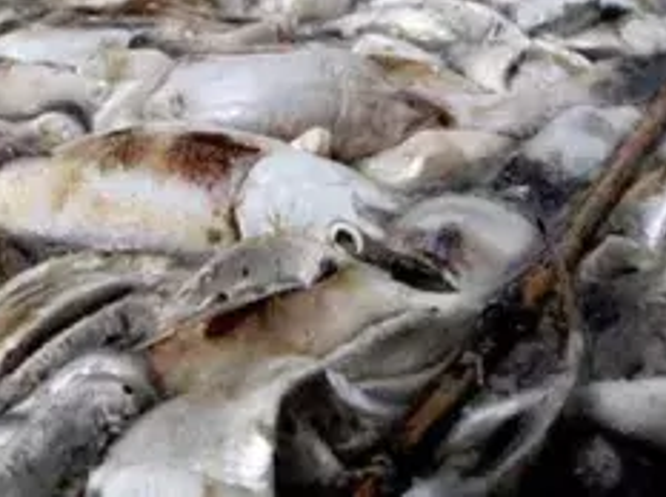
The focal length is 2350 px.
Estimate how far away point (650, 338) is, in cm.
125.1
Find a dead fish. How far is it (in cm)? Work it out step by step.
Position in the image: (290, 98)
Endpoints: (98, 121), (441, 115)
Span in pixels = √((441 − 98)² + (121 − 115)²) = 343 px
True span ≈ 20.9 cm
Depth = focal length × true span ÷ span in pixels = 2350 × 20.9 ÷ 343 = 143.2 cm
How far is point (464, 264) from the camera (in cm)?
127.7
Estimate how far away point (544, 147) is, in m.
1.411
